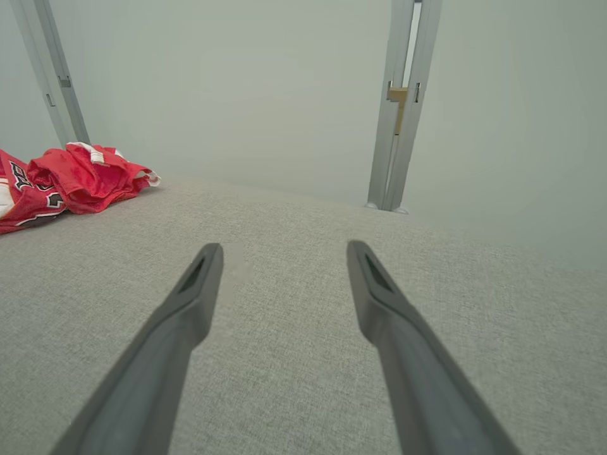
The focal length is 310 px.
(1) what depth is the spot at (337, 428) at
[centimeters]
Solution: 18.4
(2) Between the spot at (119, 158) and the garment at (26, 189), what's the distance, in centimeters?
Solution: 13.2
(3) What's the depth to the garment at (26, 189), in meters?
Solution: 0.350
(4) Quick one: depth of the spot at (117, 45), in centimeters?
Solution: 79.7
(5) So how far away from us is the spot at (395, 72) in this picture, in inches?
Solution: 24.0
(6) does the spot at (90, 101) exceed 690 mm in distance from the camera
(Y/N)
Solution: Y
